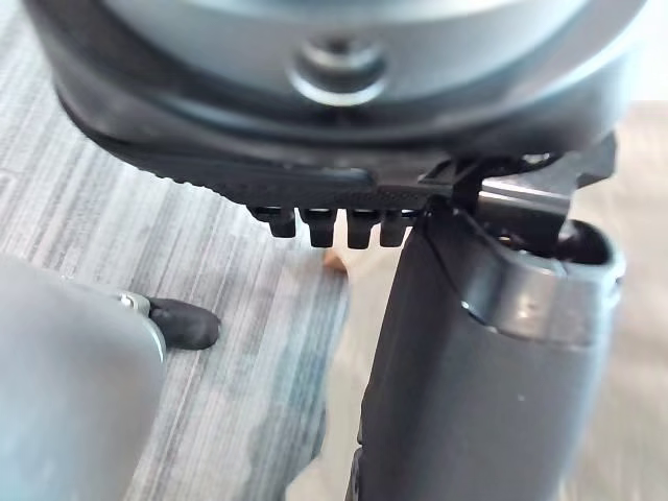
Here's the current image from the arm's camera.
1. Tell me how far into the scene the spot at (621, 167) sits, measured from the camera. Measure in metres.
The distance from the camera to the spot at (621, 167) is 0.154 metres.
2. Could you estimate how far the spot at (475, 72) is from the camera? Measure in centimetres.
Measured from the camera, the spot at (475, 72) is 4.2 centimetres away.
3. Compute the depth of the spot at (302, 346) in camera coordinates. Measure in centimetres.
The spot at (302, 346) has a depth from the camera of 55.8 centimetres.
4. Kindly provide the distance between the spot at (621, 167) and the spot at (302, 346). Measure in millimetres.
The direct distance between the spot at (621, 167) and the spot at (302, 346) works out to 497 millimetres.
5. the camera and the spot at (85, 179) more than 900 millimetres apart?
No
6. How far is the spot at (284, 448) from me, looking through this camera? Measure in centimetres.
The spot at (284, 448) has a depth from the camera of 53.7 centimetres.
